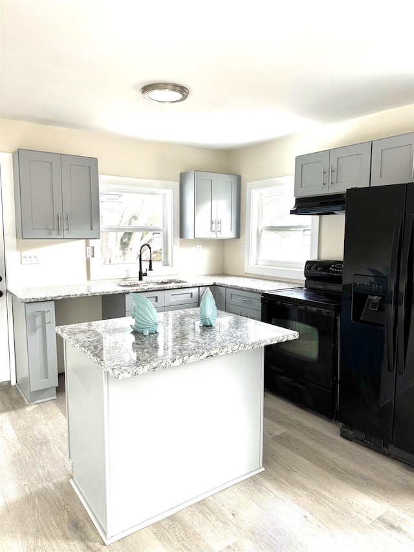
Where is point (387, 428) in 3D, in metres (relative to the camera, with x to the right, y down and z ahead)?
(1.14, 0.96, 2.46)

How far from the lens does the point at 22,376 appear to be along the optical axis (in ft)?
11.3

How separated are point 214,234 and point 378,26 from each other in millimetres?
2796

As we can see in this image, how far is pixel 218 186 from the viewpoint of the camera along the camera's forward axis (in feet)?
14.6

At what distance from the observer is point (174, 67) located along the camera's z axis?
2383 mm

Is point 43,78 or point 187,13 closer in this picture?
point 187,13

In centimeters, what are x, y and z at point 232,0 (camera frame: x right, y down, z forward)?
(11, -120, 170)

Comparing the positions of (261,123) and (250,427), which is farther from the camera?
(261,123)

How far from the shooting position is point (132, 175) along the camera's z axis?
417 centimetres

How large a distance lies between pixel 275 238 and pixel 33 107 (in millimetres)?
2653

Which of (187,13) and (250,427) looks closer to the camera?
(187,13)

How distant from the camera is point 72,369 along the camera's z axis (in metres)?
2.08

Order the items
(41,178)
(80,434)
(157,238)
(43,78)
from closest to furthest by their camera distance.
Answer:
(80,434)
(43,78)
(41,178)
(157,238)

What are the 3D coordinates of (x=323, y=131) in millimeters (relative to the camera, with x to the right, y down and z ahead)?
(1098, -1356, 3668)

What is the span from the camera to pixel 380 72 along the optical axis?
2.44m

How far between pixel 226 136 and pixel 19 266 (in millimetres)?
2392

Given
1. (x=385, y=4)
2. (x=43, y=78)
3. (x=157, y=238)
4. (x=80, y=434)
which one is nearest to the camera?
(x=385, y=4)

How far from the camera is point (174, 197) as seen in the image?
14.7 ft

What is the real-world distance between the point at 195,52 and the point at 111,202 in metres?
2.20

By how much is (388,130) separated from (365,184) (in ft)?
1.91

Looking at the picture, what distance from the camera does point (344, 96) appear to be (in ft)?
9.37

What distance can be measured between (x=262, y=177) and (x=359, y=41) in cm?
229

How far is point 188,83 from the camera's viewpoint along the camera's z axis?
2.62 meters
